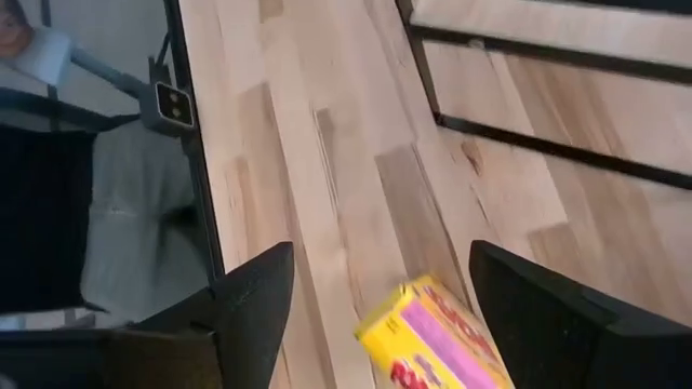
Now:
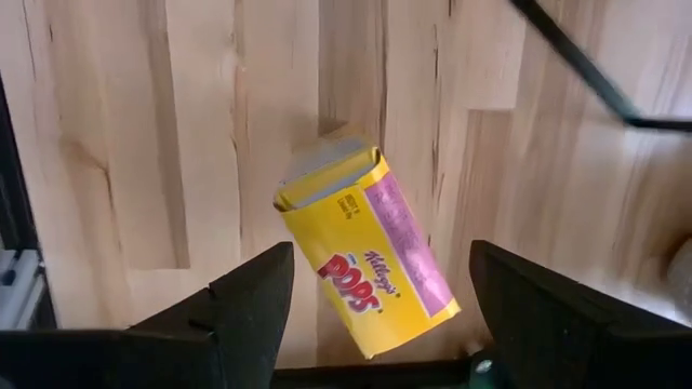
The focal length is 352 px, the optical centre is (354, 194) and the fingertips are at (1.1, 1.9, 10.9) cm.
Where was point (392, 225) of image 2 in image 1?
[426, 333]
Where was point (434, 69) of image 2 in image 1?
[482, 214]
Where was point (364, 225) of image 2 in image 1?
[406, 336]
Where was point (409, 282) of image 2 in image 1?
[451, 374]
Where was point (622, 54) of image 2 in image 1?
[653, 144]
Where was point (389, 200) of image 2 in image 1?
[419, 316]
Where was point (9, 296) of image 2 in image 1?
out of view
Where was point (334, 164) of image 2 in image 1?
[382, 301]
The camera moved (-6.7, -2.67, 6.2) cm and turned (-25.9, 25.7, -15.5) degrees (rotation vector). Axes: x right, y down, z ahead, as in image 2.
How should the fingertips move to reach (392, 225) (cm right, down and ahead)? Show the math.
Match in image 1: (426, 333)
Lens distortion: small
With the camera's turn undone = (426, 333) rotated by (25.9, -25.7, 15.5) degrees = (248, 160)
Parallax in x = 248 - 392 = -144 px
Pixels from centre = 248 - 354 = -106 px
Depth = (focal length · move right - pixels from centre · move ahead) / parallax = (352 · (-6.7) - (-106) · 6.2) / (-144) = (-2358.4 - (-657.2)) / (-144) = -1701.2 / (-144) = 11.8 cm
Right of the camera = (x - centre x) · depth / focal length = (392 - 354) · 11.8 / 352 = 1.3 cm
Down from the camera = (y - centre y) · depth / focal length = (225 - 194) · 11.8 / 352 = 1.0 cm
Offset = (right, down, depth) - fingertips = (1.3, 1.0, 11.8) - (1.1, 1.9, 10.9) = (0.2, -0.9, 0.9) cm
Between the fingers? maybe
